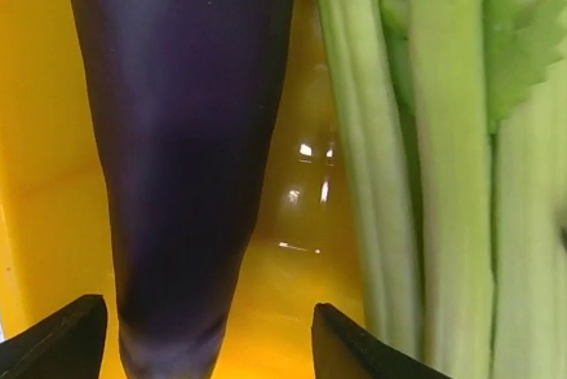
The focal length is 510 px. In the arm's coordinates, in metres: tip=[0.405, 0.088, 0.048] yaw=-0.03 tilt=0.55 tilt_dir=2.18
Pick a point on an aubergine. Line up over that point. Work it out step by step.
Aubergine: pixel (185, 16)
Where the gripper would land: (205, 315)
Offset right in the image: about 0.009 m (as if seen from straight overhead; perspective puts the point's pixel left of the landing spot)
Offset up in the image: about 0.080 m
Image right, in the arm's axes = (cos(yaw), sin(yaw)) = (cos(-0.03), sin(-0.03)) = (1.000, -0.030)
Image up, in the arm's axes = (-sin(yaw), cos(yaw)) = (0.030, 1.000)
Move = offset right * image right + offset up * image up = 0.009 * (1.000, -0.030) + 0.080 * (0.030, 1.000) = (0.011, 0.080) m
Target = tip + move = (0.405, 0.088) + (0.011, 0.080) = (0.416, 0.168) m
Distance to move = sqrt(0.011^2 + 0.080^2) = 0.081 m
Lined up already (within 0.02 m)? 0.081 >= 0.02, so no
